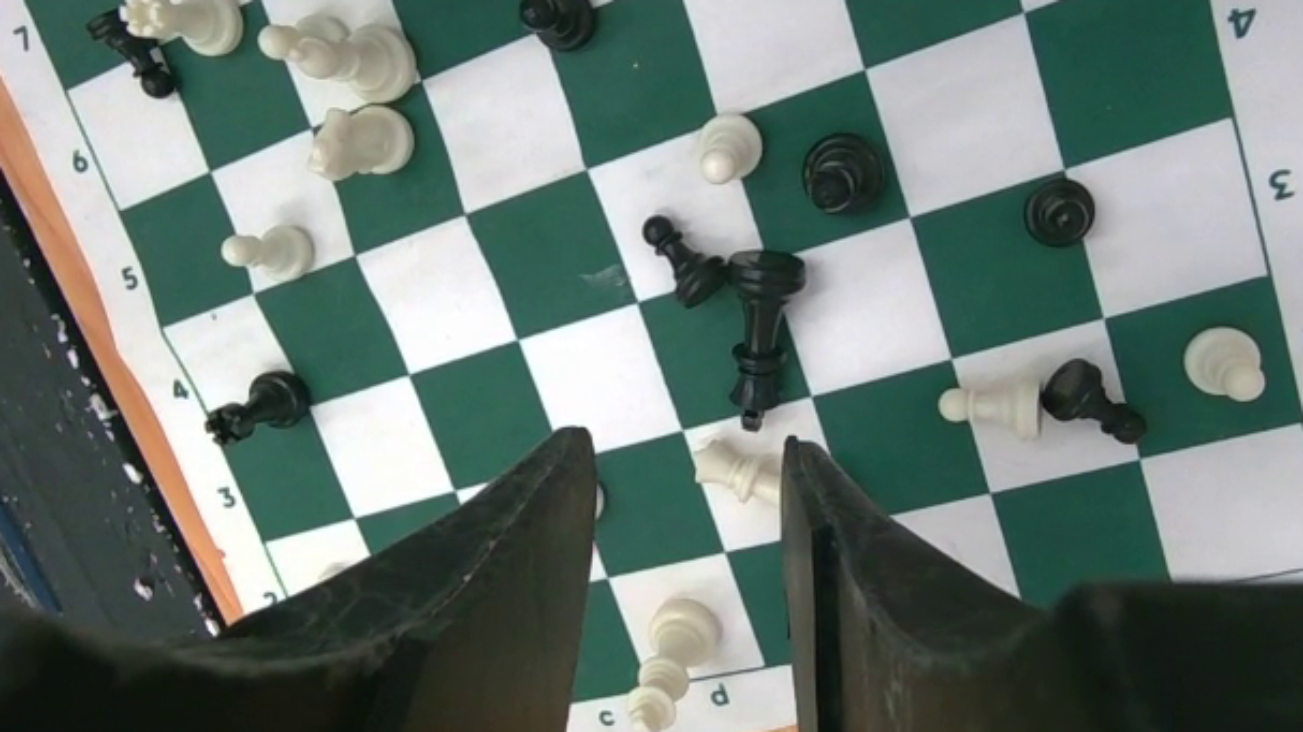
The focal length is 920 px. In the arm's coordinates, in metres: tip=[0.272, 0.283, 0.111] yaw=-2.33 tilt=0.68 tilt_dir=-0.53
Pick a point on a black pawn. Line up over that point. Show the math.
Black pawn: pixel (700, 271)
Going straight down, the gripper lands at: (762, 343)
Gap right in the picture ~ -0.015 m
Gap up in the picture ~ 0.017 m
Picture right, in the arm's axes = (cos(yaw), sin(yaw)) = (cos(-2.33), sin(-2.33)) = (-0.688, -0.725)
Picture up, in the arm's axes = (-sin(yaw), cos(yaw)) = (0.725, -0.688)
Move = gap right * picture right + gap up * picture up = -0.015 * (-0.688, -0.725) + 0.017 * (0.725, -0.688) = (0.023, -0.001) m
New position = tip + move = (0.272, 0.283) + (0.023, -0.001) = (0.295, 0.282) m
Length of the move = sqrt(0.023**2 + (-0.001)**2) = 0.023 m
Lined up already (within 0.02 m)? 0.023 >= 0.02, so no
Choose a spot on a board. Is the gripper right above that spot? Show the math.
Board: pixel (1093, 48)
Going straight down, the gripper lands at: (762, 343)
Gap right in the picture ~ 0.075 m
Gap up in the picture ~ 0.069 m
Picture right, in the arm's axes = (cos(yaw), sin(yaw)) = (cos(-2.33), sin(-2.33)) = (-0.688, -0.725)
Picture up, in the arm's axes = (-sin(yaw), cos(yaw)) = (0.725, -0.688)
Move = gap right * picture right + gap up * picture up = 0.075 * (-0.688, -0.725) + 0.069 * (0.725, -0.688) = (-0.002, -0.102) m
New position = tip + move = (0.272, 0.283) + (-0.002, -0.102) = (0.270, 0.181) m
Length of the move = sqrt((-0.002)**2 + (-0.102)**2) = 0.102 m
Lined up (within 0.02 m)? 0.102 >= 0.02, so no
